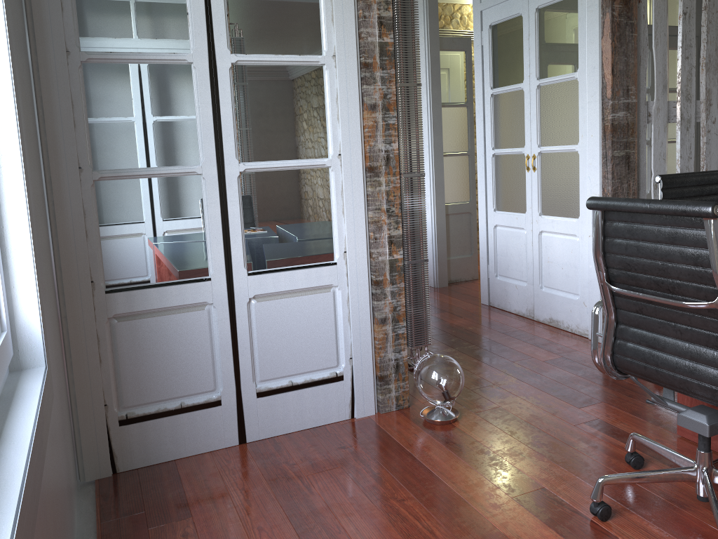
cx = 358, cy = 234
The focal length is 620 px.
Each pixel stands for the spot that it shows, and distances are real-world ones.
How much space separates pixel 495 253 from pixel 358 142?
2249 millimetres

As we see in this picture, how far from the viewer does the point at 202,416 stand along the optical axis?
255 centimetres

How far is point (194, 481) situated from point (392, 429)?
2.78 feet

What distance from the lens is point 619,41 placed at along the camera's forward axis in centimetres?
311

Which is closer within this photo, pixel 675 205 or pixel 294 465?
pixel 675 205

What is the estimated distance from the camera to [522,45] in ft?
13.6

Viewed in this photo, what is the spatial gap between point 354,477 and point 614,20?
8.13 ft

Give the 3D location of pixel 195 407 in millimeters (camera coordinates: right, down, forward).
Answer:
(-667, 706, 2540)

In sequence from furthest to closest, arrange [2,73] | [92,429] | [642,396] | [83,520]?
[642,396], [92,429], [83,520], [2,73]

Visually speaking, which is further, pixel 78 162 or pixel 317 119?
pixel 317 119

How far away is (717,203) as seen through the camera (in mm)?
1543

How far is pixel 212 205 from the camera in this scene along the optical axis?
2491 mm

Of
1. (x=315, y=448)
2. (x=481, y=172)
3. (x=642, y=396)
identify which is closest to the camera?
(x=315, y=448)

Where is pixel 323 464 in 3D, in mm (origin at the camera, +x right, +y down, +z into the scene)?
(-138, 897, 2421)

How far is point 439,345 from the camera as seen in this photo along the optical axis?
384 cm

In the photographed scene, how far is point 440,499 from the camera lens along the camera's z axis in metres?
2.14

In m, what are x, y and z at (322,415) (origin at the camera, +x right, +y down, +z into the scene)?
(-0.16, 0.81, 2.77)

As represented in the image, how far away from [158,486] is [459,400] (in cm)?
140

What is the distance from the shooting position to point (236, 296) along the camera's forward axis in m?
2.57

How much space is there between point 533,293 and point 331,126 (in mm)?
2244

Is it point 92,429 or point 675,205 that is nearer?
point 675,205

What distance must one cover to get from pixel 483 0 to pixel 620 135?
1.79 metres

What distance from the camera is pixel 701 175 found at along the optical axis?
3.03 metres
